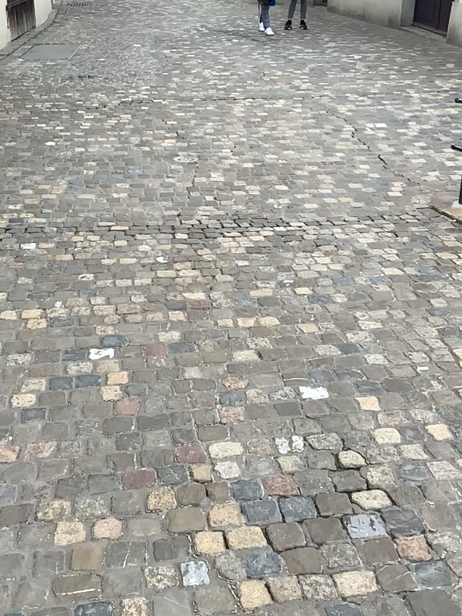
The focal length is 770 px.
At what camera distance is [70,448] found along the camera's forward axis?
8.06 ft

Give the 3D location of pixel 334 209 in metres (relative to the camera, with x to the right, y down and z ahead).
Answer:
(0.66, -0.63, 4.85)

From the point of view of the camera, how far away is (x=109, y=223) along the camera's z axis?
447 centimetres

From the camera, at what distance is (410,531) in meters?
2.10

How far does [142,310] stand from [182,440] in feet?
3.35

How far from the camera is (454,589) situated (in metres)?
1.90

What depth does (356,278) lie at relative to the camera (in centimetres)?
378

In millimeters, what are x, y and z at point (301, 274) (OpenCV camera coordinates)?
(353, -167, 3816)

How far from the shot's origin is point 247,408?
2.70 m

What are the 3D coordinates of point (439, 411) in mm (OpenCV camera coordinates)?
(719, 358, 2667)

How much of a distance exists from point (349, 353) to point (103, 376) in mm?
963

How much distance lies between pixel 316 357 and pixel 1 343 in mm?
1254

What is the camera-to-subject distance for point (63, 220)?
4500 millimetres

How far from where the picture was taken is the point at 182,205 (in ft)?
15.8

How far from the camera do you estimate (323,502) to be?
7.30 feet
